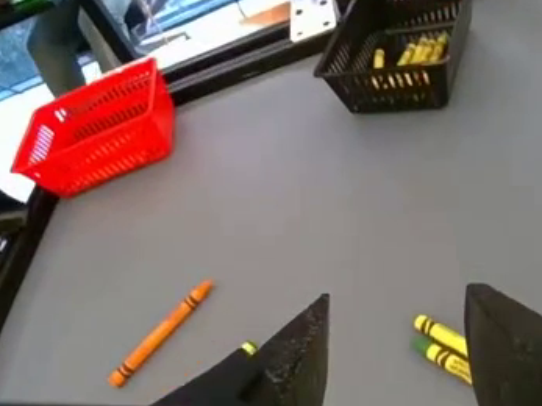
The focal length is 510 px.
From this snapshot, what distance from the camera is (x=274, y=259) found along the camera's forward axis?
1.192ft

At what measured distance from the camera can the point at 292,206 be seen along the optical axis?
0.394m

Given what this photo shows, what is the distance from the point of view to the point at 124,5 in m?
2.207

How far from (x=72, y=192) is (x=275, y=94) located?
229 millimetres

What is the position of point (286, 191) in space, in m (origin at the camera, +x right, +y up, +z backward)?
(0.014, 0.009, -0.409)

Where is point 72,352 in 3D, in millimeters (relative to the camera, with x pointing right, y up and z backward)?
(-143, -109, -385)

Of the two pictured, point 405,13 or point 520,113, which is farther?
point 405,13

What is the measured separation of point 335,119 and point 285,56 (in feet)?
0.449

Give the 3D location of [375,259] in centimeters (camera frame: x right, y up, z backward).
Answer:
(6.9, -3.7, -32.3)

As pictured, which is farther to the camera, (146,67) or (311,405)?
(146,67)

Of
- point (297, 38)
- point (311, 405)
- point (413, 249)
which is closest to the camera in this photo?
point (311, 405)

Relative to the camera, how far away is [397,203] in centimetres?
34.9

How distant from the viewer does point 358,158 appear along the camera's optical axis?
400 mm

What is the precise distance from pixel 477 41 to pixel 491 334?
0.427 m

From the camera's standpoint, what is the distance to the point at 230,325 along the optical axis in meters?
0.338

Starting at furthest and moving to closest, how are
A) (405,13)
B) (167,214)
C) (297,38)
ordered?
(297,38) > (405,13) > (167,214)

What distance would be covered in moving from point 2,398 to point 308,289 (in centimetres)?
23.7

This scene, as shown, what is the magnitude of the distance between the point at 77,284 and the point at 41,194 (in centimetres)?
14.7

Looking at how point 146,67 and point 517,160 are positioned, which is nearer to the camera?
point 517,160

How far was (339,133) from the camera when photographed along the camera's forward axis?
0.433 meters

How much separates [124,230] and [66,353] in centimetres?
11.9

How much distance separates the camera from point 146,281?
1.329 feet

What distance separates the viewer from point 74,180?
530mm
